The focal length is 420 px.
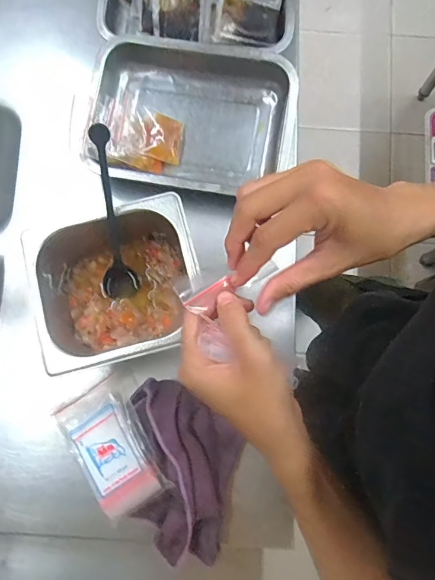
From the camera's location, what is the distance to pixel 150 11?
0.565m

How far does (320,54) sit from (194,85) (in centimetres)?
114.0

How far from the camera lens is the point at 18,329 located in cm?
53.8

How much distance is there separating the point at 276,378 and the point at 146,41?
48.1cm

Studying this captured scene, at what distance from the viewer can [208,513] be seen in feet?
1.476

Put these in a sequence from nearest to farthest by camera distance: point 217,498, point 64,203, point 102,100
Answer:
point 217,498 → point 102,100 → point 64,203

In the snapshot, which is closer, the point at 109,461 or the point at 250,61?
the point at 109,461

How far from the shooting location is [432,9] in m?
1.538

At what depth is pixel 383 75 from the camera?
1518 millimetres

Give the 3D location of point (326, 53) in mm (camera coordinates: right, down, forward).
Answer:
(386, -841, 1489)

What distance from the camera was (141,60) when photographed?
555 mm

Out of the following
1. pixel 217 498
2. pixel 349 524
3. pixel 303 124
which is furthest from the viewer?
pixel 303 124

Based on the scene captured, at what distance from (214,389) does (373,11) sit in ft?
5.821

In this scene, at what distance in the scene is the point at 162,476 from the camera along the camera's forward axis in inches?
18.36

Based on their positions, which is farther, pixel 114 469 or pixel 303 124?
pixel 303 124

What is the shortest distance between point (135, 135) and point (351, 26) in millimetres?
1389

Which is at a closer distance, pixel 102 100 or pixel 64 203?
pixel 102 100

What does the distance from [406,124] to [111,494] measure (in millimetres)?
1527

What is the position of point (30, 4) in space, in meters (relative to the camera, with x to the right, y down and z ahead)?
(-0.270, -0.412, 0.605)

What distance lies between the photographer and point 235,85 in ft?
1.839

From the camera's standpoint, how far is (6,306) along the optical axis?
555 millimetres

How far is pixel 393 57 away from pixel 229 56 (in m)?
1.299

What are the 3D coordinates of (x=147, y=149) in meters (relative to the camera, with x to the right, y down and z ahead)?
(-0.090, -0.179, 0.536)
